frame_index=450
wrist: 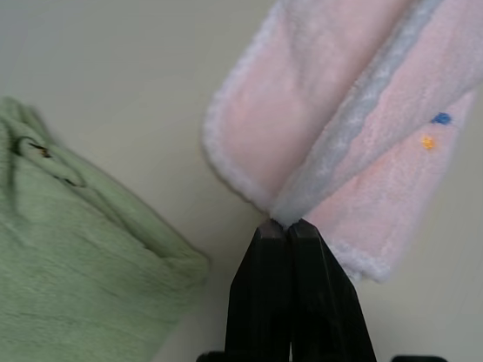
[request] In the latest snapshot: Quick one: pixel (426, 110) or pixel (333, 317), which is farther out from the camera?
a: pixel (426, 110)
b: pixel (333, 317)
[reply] a: pixel (426, 110)
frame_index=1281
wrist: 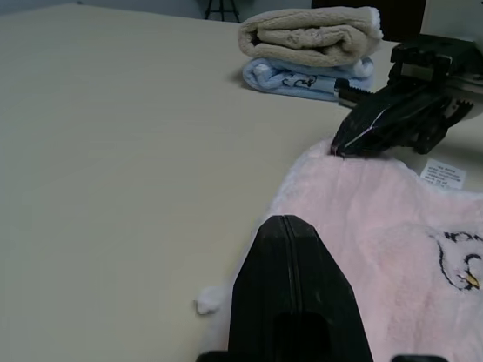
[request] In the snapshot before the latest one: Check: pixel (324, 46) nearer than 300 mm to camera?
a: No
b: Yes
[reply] b: Yes
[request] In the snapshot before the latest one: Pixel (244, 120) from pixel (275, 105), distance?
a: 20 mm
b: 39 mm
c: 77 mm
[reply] a: 20 mm
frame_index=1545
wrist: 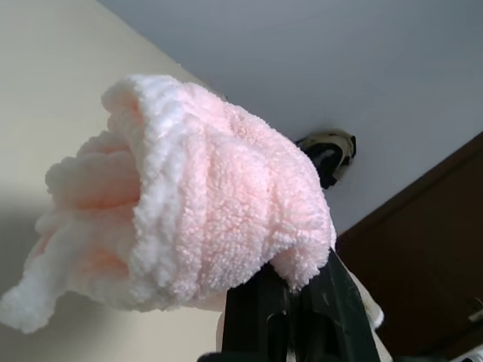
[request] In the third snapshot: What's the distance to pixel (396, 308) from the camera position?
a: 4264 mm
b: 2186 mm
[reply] b: 2186 mm
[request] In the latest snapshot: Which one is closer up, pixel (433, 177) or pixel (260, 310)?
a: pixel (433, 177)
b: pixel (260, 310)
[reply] b: pixel (260, 310)
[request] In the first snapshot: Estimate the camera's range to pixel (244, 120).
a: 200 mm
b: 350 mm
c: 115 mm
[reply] a: 200 mm
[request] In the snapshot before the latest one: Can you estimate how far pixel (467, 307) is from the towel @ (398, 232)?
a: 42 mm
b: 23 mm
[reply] a: 42 mm
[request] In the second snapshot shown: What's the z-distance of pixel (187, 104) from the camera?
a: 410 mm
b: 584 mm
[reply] a: 410 mm
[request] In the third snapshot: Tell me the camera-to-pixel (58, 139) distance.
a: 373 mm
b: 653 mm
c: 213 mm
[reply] a: 373 mm
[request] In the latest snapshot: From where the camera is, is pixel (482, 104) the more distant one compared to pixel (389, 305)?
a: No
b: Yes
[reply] a: No
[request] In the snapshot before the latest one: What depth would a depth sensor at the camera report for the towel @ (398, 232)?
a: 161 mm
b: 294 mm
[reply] a: 161 mm
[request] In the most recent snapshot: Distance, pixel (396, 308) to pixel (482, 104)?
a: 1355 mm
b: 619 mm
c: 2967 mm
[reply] a: 1355 mm
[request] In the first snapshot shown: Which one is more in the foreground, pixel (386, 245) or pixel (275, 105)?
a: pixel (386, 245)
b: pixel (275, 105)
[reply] a: pixel (386, 245)
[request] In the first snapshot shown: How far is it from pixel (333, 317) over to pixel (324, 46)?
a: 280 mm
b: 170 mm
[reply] b: 170 mm
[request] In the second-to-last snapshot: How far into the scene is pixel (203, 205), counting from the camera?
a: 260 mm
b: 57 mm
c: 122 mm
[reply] a: 260 mm
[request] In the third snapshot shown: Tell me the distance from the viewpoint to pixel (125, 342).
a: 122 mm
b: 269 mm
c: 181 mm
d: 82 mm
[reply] b: 269 mm
